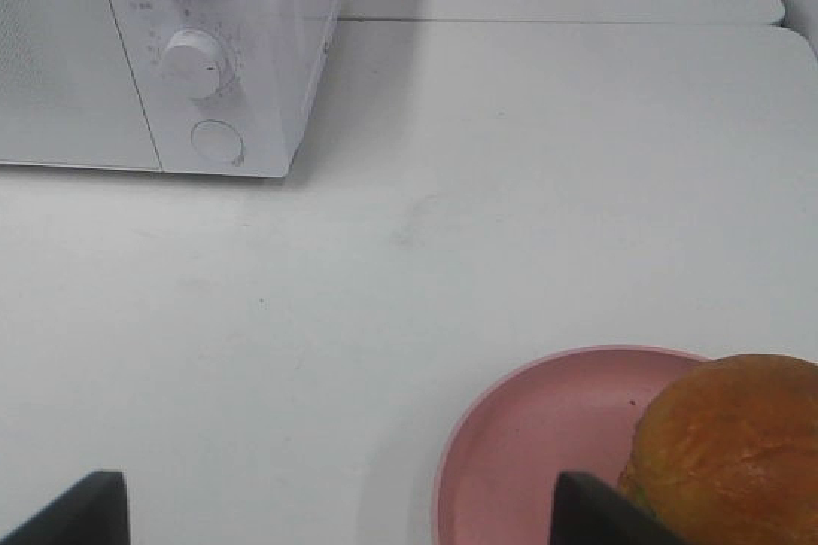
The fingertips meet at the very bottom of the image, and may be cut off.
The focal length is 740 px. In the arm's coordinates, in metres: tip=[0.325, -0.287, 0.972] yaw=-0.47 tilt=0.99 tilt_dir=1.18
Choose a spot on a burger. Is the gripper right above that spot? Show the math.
Burger: pixel (736, 469)
Going straight down, the gripper lands: below the picture
Gap right in the picture ≈ 0.131 m
Gap up in the picture ≈ 0.072 m
Picture right, in the arm's axes = (cos(yaw), sin(yaw)) = (cos(-0.47), sin(-0.47)) = (0.892, -0.453)
Picture up, in the arm's axes = (-sin(yaw), cos(yaw)) = (0.453, 0.892)
Move = gap right × picture right + gap up × picture up = 0.131 × (0.892, -0.453) + 0.072 × (0.453, 0.892) = (0.149, 0.005) m
Goal = tip + move = (0.325, -0.287) + (0.149, 0.005) = (0.474, -0.282) m
Length of the move = √(0.149² + 0.005²) = 0.149 m
Lined up (within 0.02 m)? 0.149 ≥ 0.02, so no
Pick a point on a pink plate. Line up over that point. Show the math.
Pink plate: pixel (520, 475)
Going straight down, the gripper lands: below the picture
Gap right in the picture ≈ 0.066 m
Gap up in the picture ≈ 0.110 m
Picture right, in the arm's axes = (cos(yaw), sin(yaw)) = (cos(-0.47), sin(-0.47)) = (0.892, -0.453)
Picture up, in the arm's axes = (-sin(yaw), cos(yaw)) = (0.453, 0.892)
Move = gap right × picture right + gap up × picture up = 0.066 × (0.892, -0.453) + 0.110 × (0.453, 0.892) = (0.109, 0.068) m
Goal = tip + move = (0.325, -0.287) + (0.109, 0.068) = (0.434, -0.219) m
Length of the move = √(0.109² + 0.068²) = 0.128 m
Lined up to begin with (within 0.02 m)? 0.128 ≥ 0.02, so no
